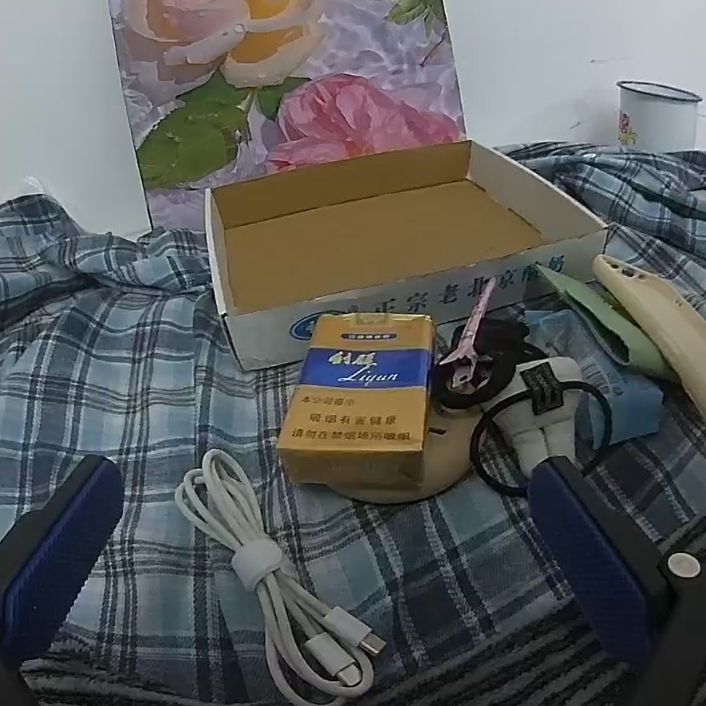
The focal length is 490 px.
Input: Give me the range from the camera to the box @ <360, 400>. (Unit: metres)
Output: 0.186 m.
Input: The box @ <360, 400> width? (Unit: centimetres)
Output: 5.3 cm.
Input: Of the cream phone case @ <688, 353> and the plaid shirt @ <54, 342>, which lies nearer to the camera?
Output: The cream phone case.
